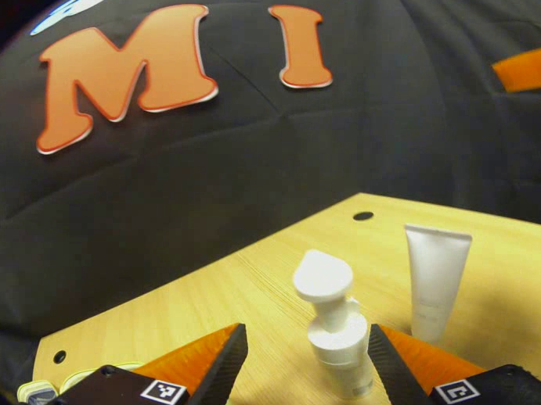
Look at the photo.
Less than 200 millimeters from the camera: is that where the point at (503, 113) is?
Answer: Nope
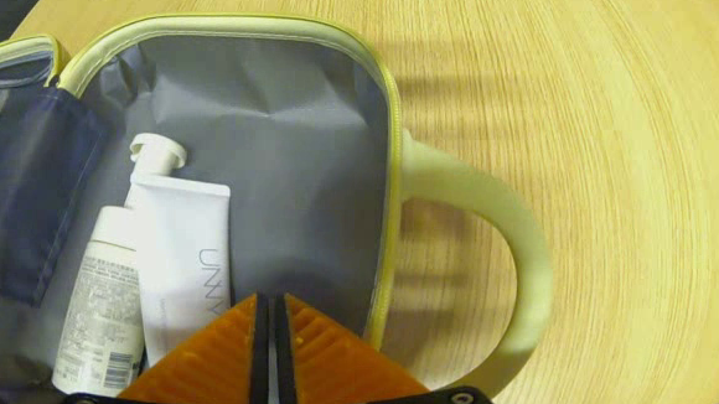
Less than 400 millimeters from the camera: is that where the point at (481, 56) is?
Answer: Yep
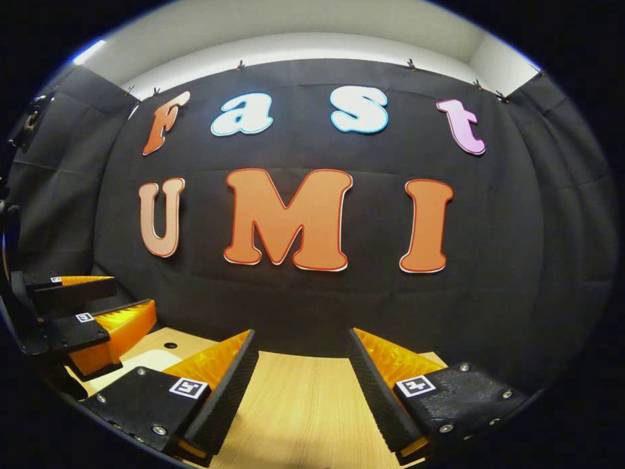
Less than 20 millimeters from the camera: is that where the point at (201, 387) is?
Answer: Nope
